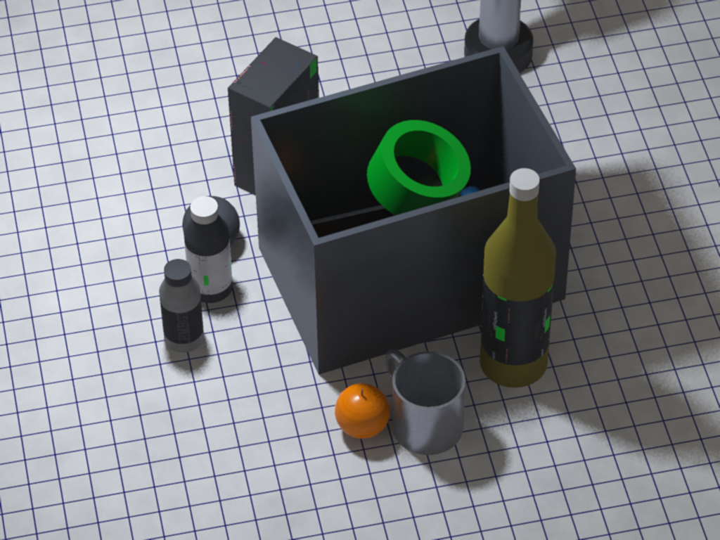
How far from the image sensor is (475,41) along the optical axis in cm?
308.6

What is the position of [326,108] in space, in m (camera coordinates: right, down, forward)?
(-0.037, -0.178, 2.774)

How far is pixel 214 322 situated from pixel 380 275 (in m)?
0.240

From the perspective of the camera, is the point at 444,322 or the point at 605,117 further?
the point at 605,117

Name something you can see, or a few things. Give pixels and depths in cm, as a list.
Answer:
- bottle [181, 307]: 275.9 cm

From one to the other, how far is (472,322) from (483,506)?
0.806 feet

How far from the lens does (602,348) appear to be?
2.817m

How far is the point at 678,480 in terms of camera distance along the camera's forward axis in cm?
269.9

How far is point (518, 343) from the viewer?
2722mm

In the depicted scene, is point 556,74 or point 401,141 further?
point 556,74

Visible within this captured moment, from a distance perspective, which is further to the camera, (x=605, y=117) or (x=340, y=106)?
(x=605, y=117)

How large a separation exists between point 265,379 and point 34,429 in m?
0.261

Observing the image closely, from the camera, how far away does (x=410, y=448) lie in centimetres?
272.3

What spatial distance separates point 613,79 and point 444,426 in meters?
0.608

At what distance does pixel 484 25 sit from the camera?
3.056 metres

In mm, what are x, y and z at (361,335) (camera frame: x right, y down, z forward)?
(1, 72, 2772)

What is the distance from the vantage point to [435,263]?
2.727 metres

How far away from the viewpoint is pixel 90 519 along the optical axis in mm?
2673
